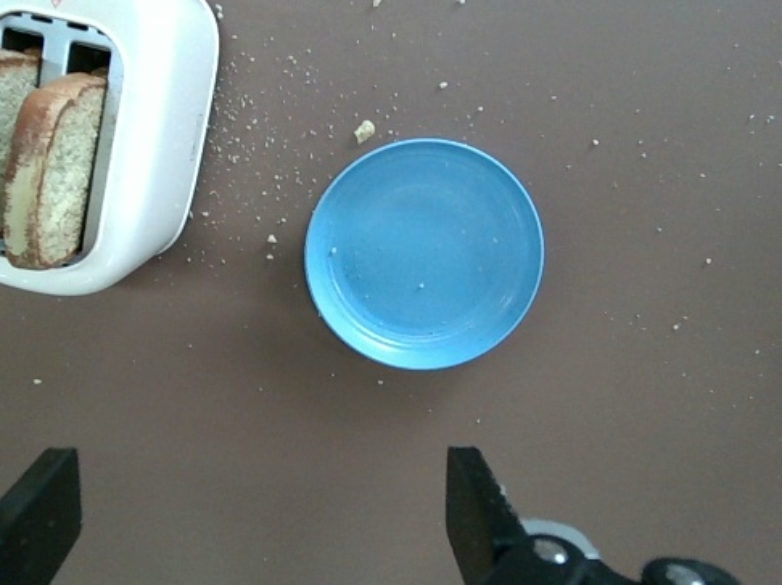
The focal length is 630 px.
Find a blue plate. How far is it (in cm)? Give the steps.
Location: (425, 233)
Edges: (341, 337), (508, 170)
Span in the image = √((508 - 341)² + (337 - 170)²) = 236 px
Physical span ≈ 19.6 cm
Depth = focal length · physical span / span in the image = 630 · 19.6 / 236 = 52.3 cm
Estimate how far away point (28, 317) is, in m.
0.566
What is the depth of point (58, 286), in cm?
39.1
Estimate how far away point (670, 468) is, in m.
0.568
